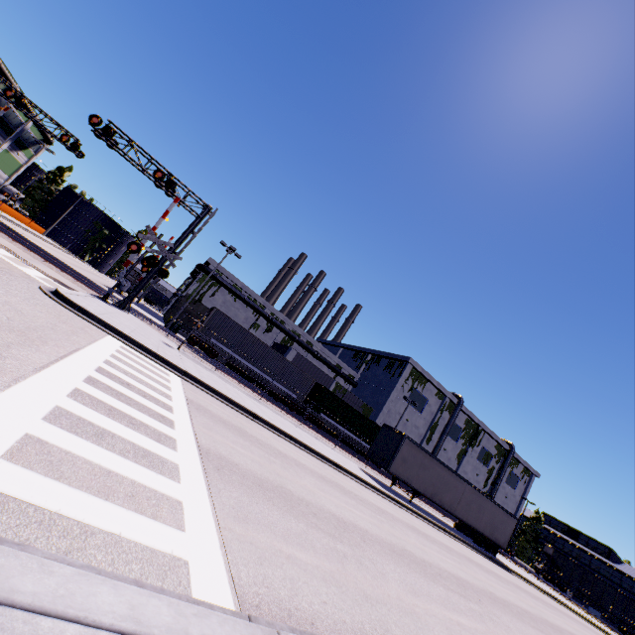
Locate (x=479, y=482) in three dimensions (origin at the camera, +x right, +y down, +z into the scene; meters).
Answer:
(28.60, 29.12, 55.97)

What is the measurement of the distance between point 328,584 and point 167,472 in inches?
108

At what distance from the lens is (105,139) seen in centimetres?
1961

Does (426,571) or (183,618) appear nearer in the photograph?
(183,618)

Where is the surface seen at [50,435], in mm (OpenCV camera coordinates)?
(-2990, 1315, 3551)

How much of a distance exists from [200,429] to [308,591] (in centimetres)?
454

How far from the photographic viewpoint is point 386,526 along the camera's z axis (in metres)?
10.8

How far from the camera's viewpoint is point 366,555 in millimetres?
6629

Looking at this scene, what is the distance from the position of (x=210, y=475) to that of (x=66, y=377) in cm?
293

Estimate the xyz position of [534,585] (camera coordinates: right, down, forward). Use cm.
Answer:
(1802, 2231, 2639)

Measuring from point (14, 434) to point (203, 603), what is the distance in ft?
8.16

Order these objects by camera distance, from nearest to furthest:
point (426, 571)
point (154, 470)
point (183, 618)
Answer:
point (183, 618), point (154, 470), point (426, 571)

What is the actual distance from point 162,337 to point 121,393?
47.5ft

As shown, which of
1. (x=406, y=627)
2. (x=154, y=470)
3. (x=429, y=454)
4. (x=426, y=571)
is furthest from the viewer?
(x=429, y=454)

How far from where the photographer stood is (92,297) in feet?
53.0

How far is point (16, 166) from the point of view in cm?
5422

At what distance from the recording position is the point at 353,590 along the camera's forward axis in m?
4.71

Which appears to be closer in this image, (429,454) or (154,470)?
(154,470)

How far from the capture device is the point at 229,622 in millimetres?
2271

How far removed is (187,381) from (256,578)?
9929 mm

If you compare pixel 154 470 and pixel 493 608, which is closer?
pixel 154 470

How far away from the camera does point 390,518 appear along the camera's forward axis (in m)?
12.8

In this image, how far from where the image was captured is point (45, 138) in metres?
52.9
